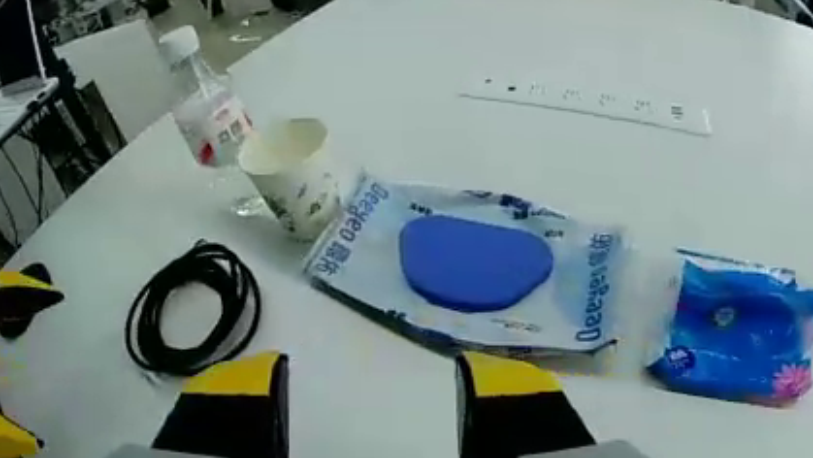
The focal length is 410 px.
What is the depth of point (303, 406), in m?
0.219
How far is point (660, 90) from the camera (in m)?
0.384
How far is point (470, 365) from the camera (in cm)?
10.3
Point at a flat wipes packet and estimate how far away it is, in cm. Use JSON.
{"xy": [474, 268], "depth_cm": 25.7}
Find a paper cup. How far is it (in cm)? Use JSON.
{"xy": [295, 177], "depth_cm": 27.9}
